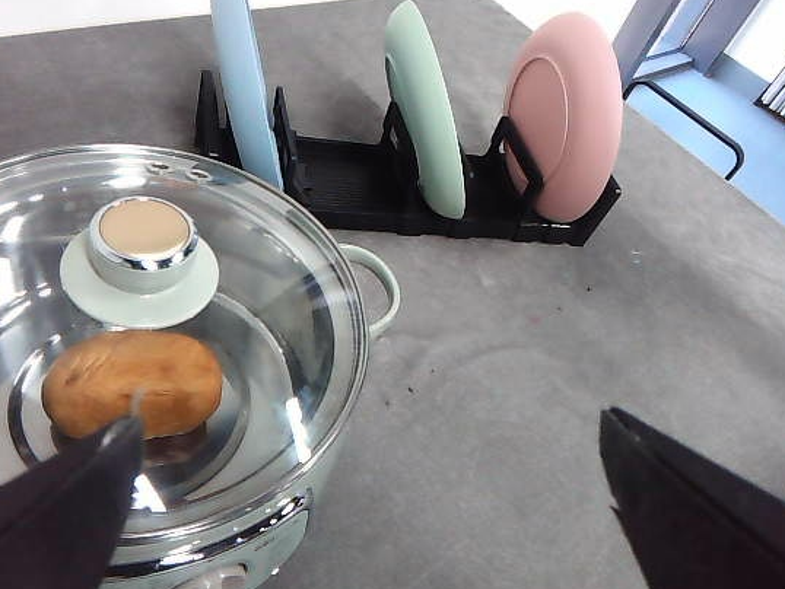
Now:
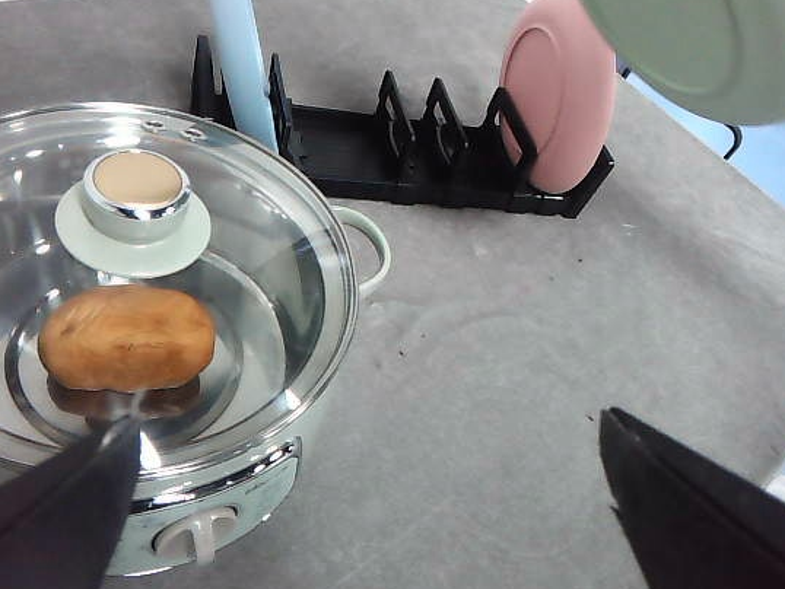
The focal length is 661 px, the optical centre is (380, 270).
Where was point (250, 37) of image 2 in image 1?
[254, 69]
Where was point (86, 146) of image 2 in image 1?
[91, 188]
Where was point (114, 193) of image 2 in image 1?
[121, 243]
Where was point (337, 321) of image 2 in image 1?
[348, 364]
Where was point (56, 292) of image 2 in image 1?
[59, 337]
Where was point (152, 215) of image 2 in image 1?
[160, 265]
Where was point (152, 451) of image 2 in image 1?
[160, 505]
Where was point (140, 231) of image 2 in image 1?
[148, 281]
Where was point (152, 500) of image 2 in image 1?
[160, 561]
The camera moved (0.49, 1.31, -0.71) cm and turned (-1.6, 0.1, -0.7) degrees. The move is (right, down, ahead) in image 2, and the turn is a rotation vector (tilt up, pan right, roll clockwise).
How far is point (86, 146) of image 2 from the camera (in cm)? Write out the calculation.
Match in image 1: (91, 188)
Lens distortion: small
Corrected for the turn = (91, 188) rotated by (1.6, -0.1, 0.7) degrees = (90, 166)
Shift in y = 166 - 146 = 20 px
Pixels from centre = 166 - 270 = -104 px
Depth = (focal length * move down - pixels from centre * move ahead) / shift = (661 * 1.31 - (-104) * (-0.71)) / 20 = (865.91 - 73.84) / 20 = 792.07 / 20 = 39.6 cm
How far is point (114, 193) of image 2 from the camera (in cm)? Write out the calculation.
Match in image 1: (121, 243)
Lens distortion: small
Corrected for the turn = (121, 243) rotated by (1.6, -0.1, 0.7) degrees = (120, 221)
Shift in y = 221 - 193 = 28 px
Pixels from centre = 221 - 270 = -49 px
Depth = (focal length * move down - pixels from centre * move ahead) / shift = (661 * 1.31 - (-49) * (-0.71)) / 28 = (865.91 - 34.79) / 28 = 831.12 / 28 = 29.7 cm
